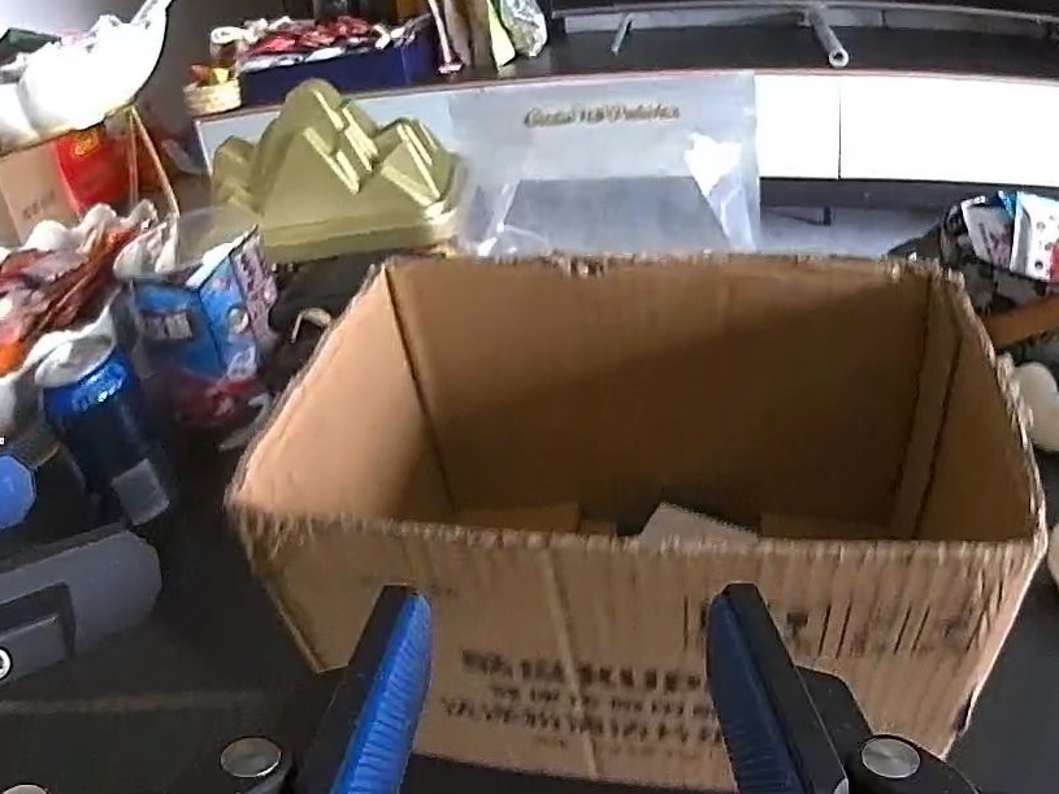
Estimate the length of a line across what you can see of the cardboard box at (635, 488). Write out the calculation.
Real span ≈ 20.0 cm
Edge pixels: (635, 260), (637, 782)
Span in pixels = √((637 − 635)² + (782 − 260)²) = 522 px
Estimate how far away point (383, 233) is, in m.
0.518
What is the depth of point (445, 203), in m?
0.522
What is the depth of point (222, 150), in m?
0.529
